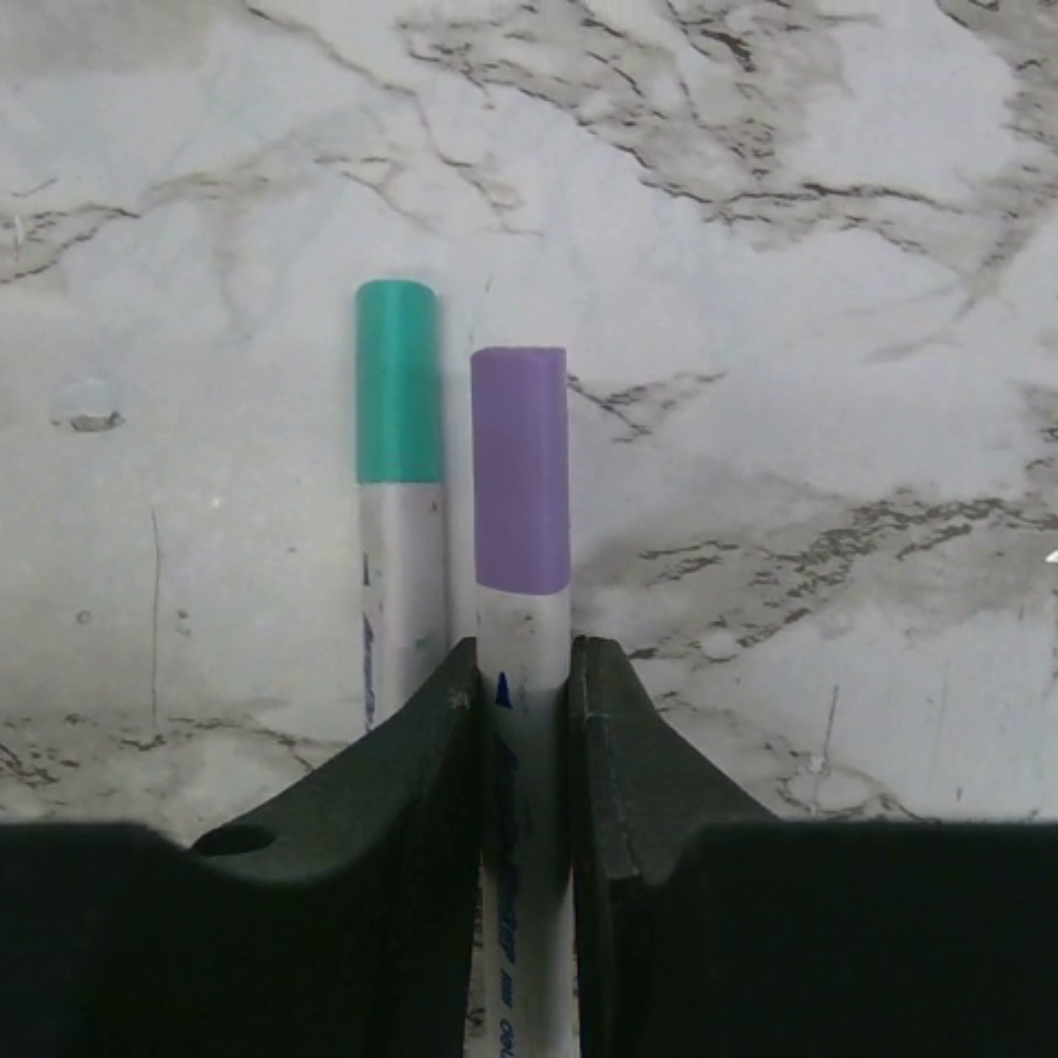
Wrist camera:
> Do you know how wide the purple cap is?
13 mm
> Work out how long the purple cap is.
33 mm
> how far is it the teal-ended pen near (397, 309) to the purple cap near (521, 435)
34 mm
